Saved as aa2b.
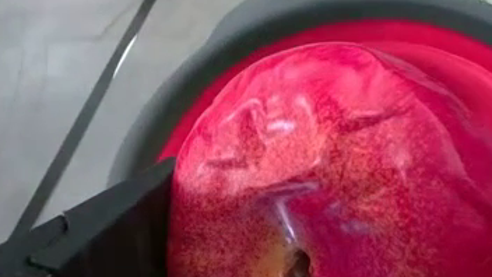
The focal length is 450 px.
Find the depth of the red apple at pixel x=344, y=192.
About 7.8 cm.
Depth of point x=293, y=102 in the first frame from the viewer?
About 8.7 cm.
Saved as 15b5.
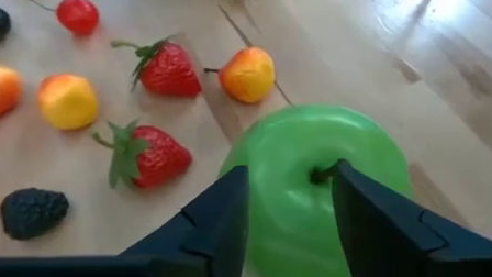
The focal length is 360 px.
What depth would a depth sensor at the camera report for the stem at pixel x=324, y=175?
About 12.1 cm.
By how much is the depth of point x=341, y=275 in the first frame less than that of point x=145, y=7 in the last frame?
18.2 cm.
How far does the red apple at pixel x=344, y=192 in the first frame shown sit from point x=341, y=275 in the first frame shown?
About 1.4 cm.
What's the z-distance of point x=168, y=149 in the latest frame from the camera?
About 18.0 cm.
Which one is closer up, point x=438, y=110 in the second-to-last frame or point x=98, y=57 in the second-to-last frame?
Point x=438, y=110 in the second-to-last frame.
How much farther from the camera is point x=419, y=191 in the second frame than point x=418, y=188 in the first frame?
11.2 cm.
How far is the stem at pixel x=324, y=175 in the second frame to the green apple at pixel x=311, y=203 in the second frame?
About 1.1 cm.
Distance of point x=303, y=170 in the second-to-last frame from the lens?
About 8.1 cm.
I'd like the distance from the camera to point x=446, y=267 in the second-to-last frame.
About 7.4 cm.
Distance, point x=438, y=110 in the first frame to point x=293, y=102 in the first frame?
About 2.8 cm.
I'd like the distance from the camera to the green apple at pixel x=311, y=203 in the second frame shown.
About 11.8 cm.
